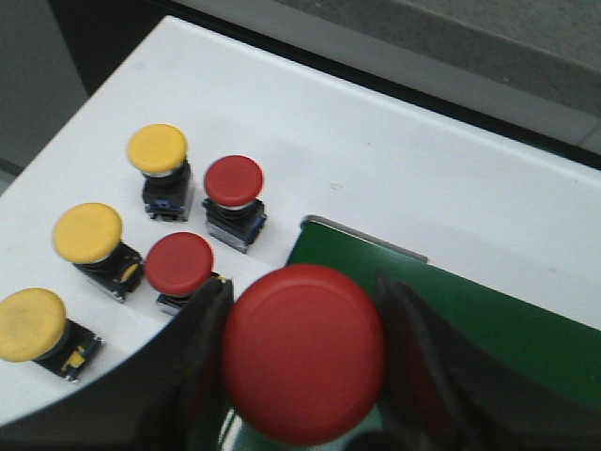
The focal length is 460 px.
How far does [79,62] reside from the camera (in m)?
0.64

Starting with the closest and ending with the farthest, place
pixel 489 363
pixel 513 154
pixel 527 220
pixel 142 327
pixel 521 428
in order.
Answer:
pixel 521 428
pixel 489 363
pixel 142 327
pixel 527 220
pixel 513 154

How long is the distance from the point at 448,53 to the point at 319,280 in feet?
1.07

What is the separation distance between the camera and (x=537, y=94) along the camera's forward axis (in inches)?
14.94

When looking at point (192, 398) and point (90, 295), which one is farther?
point (90, 295)

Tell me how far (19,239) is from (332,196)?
23.7 centimetres

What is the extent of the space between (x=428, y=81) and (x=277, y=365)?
0.37 metres

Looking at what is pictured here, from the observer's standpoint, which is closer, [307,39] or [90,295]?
[90,295]

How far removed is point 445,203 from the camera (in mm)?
383

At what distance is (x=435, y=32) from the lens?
36.8cm

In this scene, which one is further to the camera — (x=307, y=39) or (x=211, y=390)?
(x=307, y=39)

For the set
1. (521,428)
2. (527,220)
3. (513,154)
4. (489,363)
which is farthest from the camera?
(513,154)

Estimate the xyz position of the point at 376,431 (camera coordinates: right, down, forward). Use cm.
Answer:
(1.4, 4.2, 8.5)

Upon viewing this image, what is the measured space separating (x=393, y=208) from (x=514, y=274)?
103 millimetres

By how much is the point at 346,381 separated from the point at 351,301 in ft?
0.06

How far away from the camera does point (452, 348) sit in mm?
86

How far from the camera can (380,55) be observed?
1.358ft

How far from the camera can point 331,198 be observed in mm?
376

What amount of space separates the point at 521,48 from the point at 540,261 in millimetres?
163

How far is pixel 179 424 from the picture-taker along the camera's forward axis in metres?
0.07

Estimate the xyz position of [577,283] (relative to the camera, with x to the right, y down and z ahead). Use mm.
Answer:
(210, 60, 354)

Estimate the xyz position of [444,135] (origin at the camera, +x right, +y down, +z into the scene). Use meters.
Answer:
(0.130, -0.063, 0.419)

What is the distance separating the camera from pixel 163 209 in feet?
1.11
